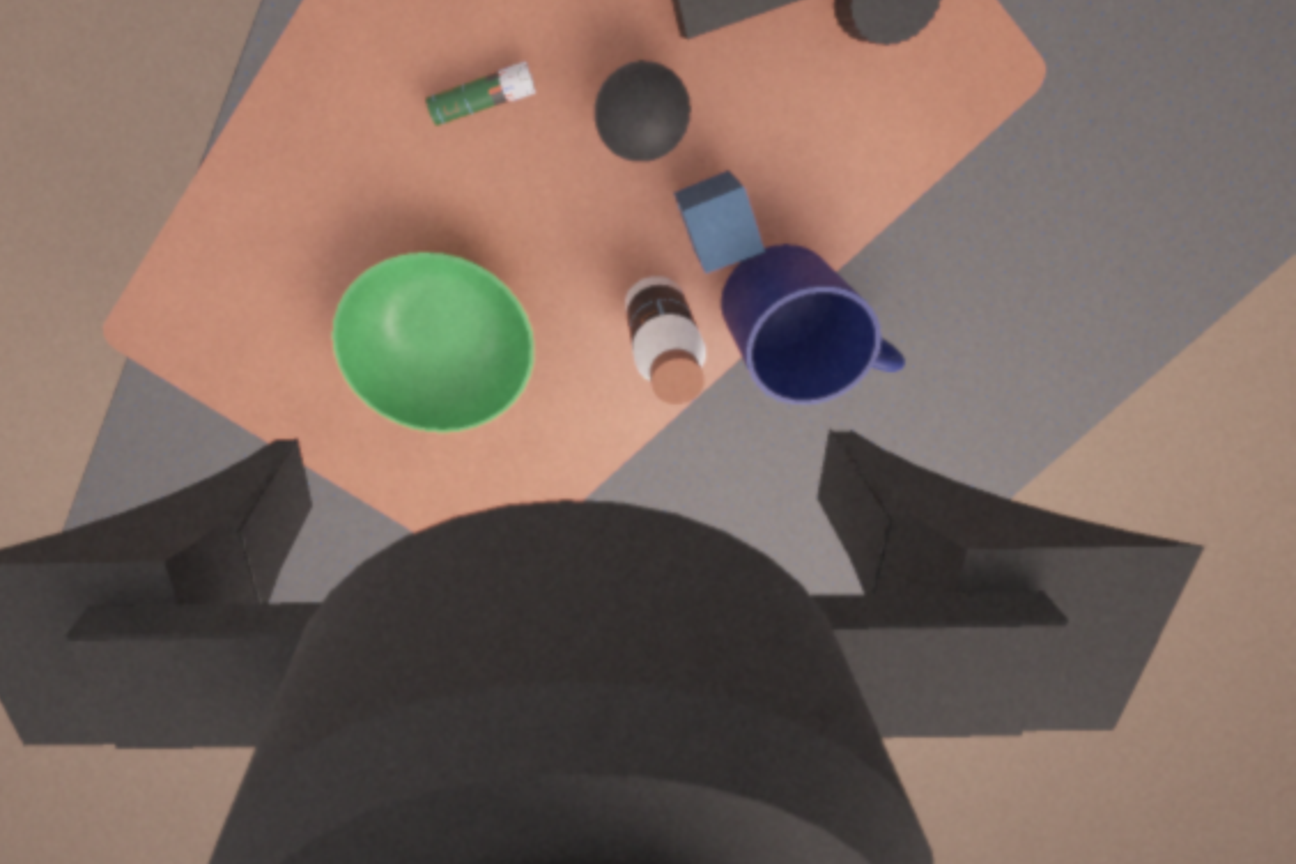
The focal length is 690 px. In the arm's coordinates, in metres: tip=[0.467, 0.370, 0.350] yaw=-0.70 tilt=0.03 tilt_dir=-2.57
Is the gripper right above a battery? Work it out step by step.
Battery: pixel (481, 95)
Spot straight below the gripper: (563, 146)
Offset right in the image ≈ -0.048 m
Offset up in the image ≈ 0.034 m
Image right, in the arm's axes = (cos(yaw), sin(yaw)) = (cos(-0.70), sin(-0.70)) = (0.765, -0.644)
Image up, in the arm's axes = (-sin(yaw), cos(yaw)) = (0.644, 0.765)
Move = offset right · image right + offset up · image up = -0.048 · (0.765, -0.644) + 0.034 · (0.644, 0.765) = (-0.015, 0.057) m
Target = tip + move = (0.467, 0.370) + (-0.015, 0.057) = (0.452, 0.427) m
Length of the move = √((-0.015)² + 0.057²) = 0.059 m
Lined up (within 0.02 m)? 0.059 ≥ 0.02, so no
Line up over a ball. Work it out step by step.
Ball: pixel (642, 111)
Spot straight below the gripper: (563, 146)
Offset right in the image ≈ 0.044 m
Offset up in the image ≈ 0.029 m
Image right, in the arm's axes = (cos(yaw), sin(yaw)) = (cos(-0.70), sin(-0.70)) = (0.765, -0.644)
Image up, in the arm's axes = (-sin(yaw), cos(yaw)) = (0.644, 0.765)
Move = offset right · image right + offset up · image up = 0.044 · (0.765, -0.644) + 0.029 · (0.644, 0.765) = (0.052, -0.006) m
Target = tip + move = (0.467, 0.370) + (0.052, -0.006) = (0.519, 0.364) m
Length of the move = √(0.052² + (-0.006)²) = 0.052 m
Lined up to begin with (within 0.02 m)? 0.052 ≥ 0.02, so no
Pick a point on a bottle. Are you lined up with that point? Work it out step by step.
Bottle: pixel (665, 338)
Spot straight below the gripper: (563, 146)
Offset right in the image ≈ 0.059 m
Offset up in the image ≈ -0.094 m
Image right, in the arm's axes = (cos(yaw), sin(yaw)) = (cos(-0.70), sin(-0.70)) = (0.765, -0.644)
Image up, in the arm's axes = (-sin(yaw), cos(yaw)) = (0.644, 0.765)
Move = offset right · image right + offset up · image up = 0.059 · (0.765, -0.644) + (-0.094) · (0.644, 0.765) = (-0.015, -0.110) m
Target = tip + move = (0.467, 0.370) + (-0.015, -0.110) = (0.452, 0.260) m
Length of the move = √((-0.015)² + (-0.110)²) = 0.111 m
Lined up (within 0.02 m)? 0.111 ≥ 0.02, so no
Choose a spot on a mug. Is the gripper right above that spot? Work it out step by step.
Mug: pixel (803, 329)
Spot straight below the gripper: (563, 146)
Offset right in the image ≈ 0.170 m
Offset up in the image ≈ -0.130 m
Image right, in the arm's axes = (cos(yaw), sin(yaw)) = (cos(-0.70), sin(-0.70)) = (0.765, -0.644)
Image up, in the arm's axes = (-sin(yaw), cos(yaw)) = (0.644, 0.765)
Move = offset right · image right + offset up · image up = 0.170 · (0.765, -0.644) + (-0.130) · (0.644, 0.765) = (0.046, -0.209) m
Target = tip + move = (0.467, 0.370) + (0.046, -0.209) = (0.513, 0.161) m
Length of the move = √(0.046² + (-0.209)²) = 0.214 m
Lined up (within 0.02 m)? 0.214 ≥ 0.02, so no
